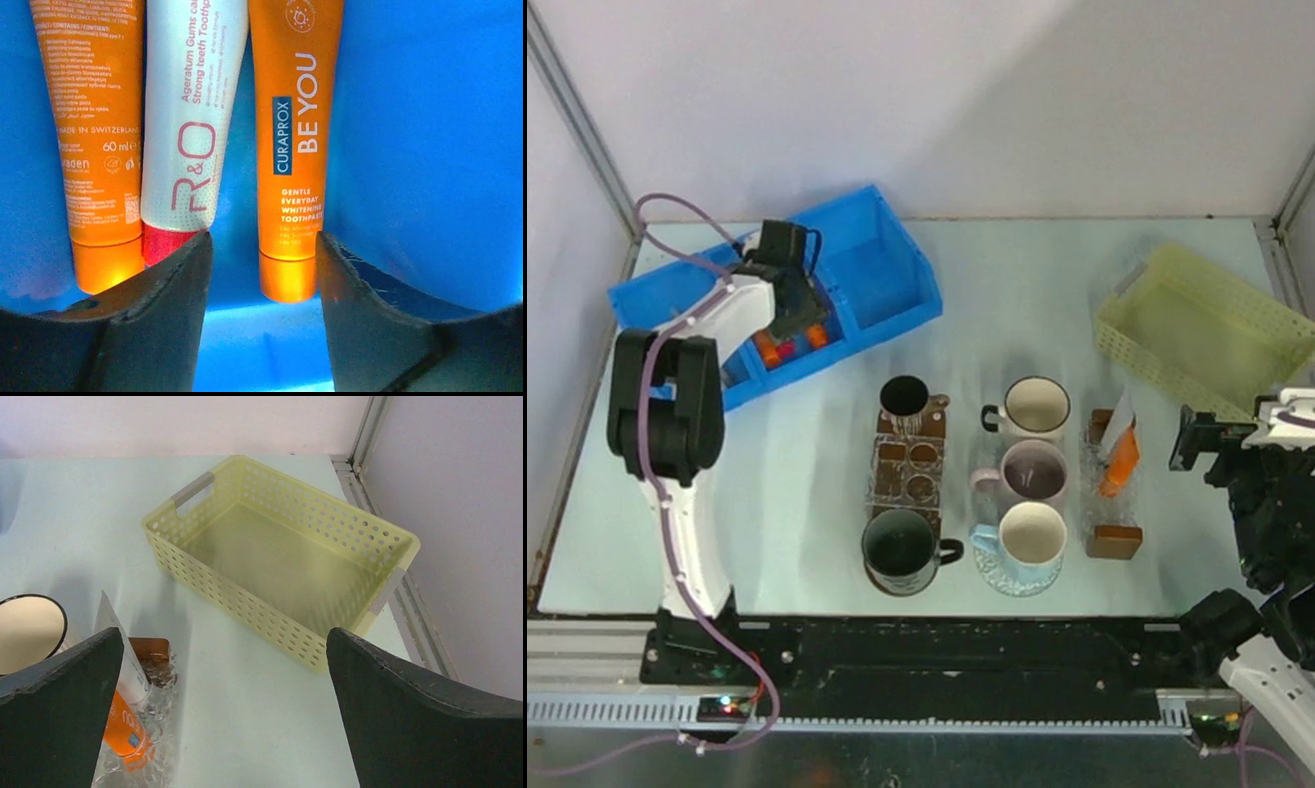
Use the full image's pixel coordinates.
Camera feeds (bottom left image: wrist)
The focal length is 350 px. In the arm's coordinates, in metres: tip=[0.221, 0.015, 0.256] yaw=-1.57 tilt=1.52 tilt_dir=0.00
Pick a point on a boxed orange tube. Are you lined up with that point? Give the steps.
Boxed orange tube: pixel (125, 726)
Where the gripper would land if lowered straight down: (227, 758)
Error right in the picture ≈ -0.076 m
Error up in the picture ≈ 0.000 m
Picture right, in the arm's axes = (cos(yaw), sin(yaw)) = (cos(-1.57), sin(-1.57)) = (0.001, -1.000)
Picture up, in the arm's axes = (-sin(yaw), cos(yaw)) = (1.000, 0.001)
Move = error right × picture right + error up × picture up = -0.076 × (0.001, -1.000) + 0.000 × (1.000, 0.001) = (0.000, 0.076) m
New position = tip + move = (0.221, 0.015) + (0.000, 0.076) = (0.221, 0.091) m
Distance to move = √(0.000² + 0.076²) = 0.076 m
Lined up (within 0.02 m)? 0.076 ≥ 0.02, so no
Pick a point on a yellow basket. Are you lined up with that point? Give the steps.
Yellow basket: pixel (235, 596)
Where the gripper would land if lowered straight down: (227, 758)
Error right in the picture ≈ 0.010 m
Error up in the picture ≈ 0.160 m
Picture right, in the arm's axes = (cos(yaw), sin(yaw)) = (cos(-1.57), sin(-1.57)) = (0.001, -1.000)
Picture up, in the arm's axes = (-sin(yaw), cos(yaw)) = (1.000, 0.001)
Move = error right × picture right + error up × picture up = 0.010 × (0.001, -1.000) + 0.160 × (1.000, 0.001) = (0.160, -0.010) m
New position = tip + move = (0.221, 0.015) + (0.160, -0.010) = (0.381, 0.005) m
Distance to move = √(0.160² + (-0.010)²) = 0.160 m
Lined up (within 0.02 m)? 0.160 ≥ 0.02, so no
